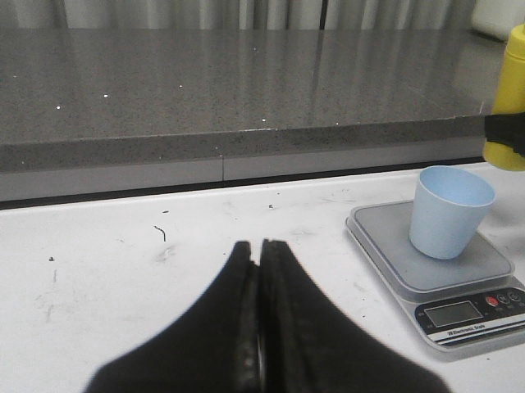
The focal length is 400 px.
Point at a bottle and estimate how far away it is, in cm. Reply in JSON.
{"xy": [509, 101], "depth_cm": 45.4}
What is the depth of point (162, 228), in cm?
52.3
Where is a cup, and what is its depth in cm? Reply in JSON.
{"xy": [449, 232], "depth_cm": 41.4}
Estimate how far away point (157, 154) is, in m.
0.55
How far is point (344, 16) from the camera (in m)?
1.18
